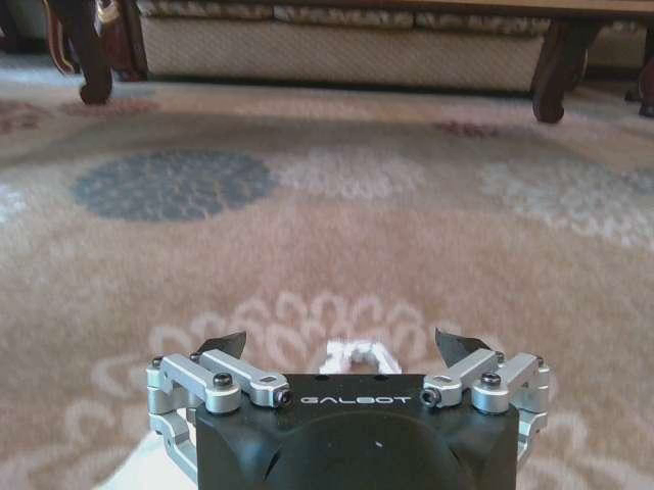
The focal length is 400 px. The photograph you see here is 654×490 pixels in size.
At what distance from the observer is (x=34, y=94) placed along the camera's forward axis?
4.554ft

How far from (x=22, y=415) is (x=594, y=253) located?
68.5 centimetres

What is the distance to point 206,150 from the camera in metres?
0.92

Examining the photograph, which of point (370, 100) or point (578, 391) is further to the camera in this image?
point (370, 100)

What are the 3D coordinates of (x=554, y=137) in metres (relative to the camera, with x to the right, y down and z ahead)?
(0.686, -0.326, 1.172)

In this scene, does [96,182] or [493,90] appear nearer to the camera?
[96,182]

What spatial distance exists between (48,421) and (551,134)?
4.445 ft

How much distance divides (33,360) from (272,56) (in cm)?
154.3

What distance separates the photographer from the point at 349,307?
1.446ft

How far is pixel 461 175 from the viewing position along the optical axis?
836 millimetres

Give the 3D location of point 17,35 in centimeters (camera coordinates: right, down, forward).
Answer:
(-164.6, -115.2, 215.5)

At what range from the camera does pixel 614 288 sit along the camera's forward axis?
0.49m

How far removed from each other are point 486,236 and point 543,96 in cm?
97.1

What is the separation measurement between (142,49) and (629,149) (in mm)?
1738

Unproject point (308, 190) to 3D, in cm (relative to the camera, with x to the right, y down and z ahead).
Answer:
(-2.5, -10.4, 72.9)

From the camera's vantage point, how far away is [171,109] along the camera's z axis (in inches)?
49.79

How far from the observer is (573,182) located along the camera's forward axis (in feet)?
2.73

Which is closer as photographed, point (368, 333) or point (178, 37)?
point (368, 333)

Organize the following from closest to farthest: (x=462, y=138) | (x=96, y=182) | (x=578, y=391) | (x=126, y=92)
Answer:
(x=578, y=391) → (x=96, y=182) → (x=462, y=138) → (x=126, y=92)

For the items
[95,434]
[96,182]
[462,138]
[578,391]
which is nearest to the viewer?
[95,434]

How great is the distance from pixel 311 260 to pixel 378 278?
0.297 ft

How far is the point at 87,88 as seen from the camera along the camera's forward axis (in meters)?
1.27

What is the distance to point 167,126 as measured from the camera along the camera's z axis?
1096 mm
